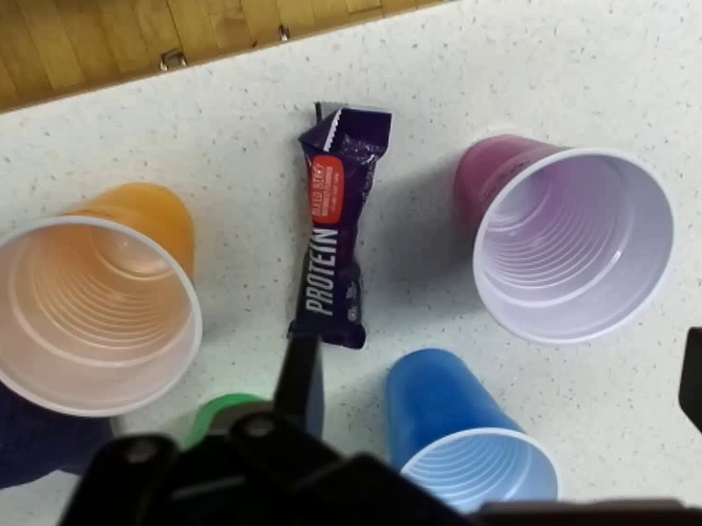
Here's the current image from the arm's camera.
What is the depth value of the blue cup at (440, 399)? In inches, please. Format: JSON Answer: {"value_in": 14.1}
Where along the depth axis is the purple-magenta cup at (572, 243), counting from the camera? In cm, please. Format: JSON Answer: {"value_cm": 35.9}
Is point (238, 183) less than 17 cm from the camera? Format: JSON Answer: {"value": false}
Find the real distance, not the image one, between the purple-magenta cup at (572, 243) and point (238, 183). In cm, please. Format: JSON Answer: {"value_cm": 18.8}
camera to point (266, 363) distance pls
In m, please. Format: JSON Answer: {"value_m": 0.427}
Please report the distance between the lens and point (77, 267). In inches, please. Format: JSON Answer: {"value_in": 14.0}
